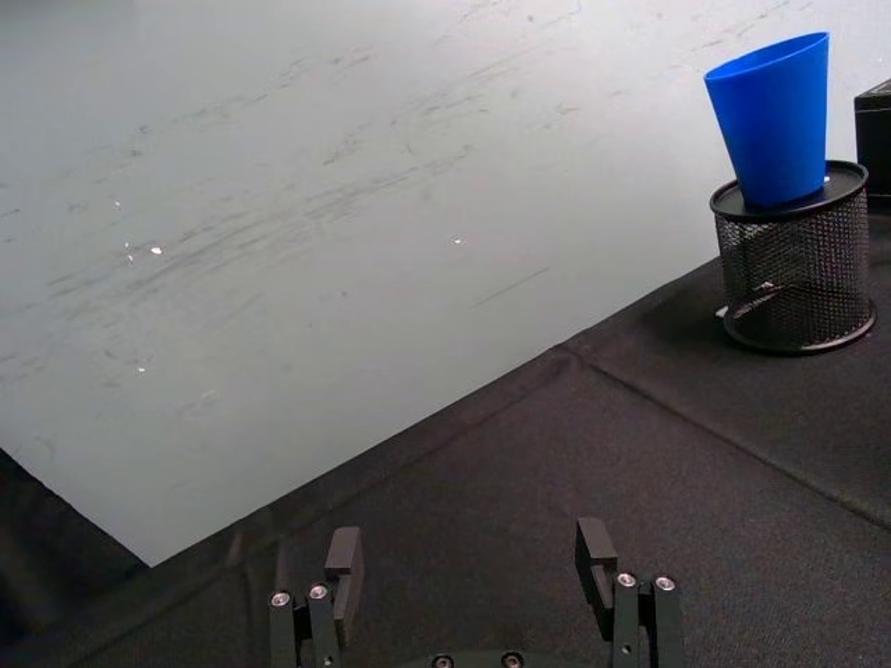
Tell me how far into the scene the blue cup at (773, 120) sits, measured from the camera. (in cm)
30.2 cm
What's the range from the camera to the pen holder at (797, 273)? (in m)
0.328 m
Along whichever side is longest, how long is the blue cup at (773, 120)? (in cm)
9.6 cm
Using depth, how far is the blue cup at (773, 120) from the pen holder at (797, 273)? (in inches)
3.6 in
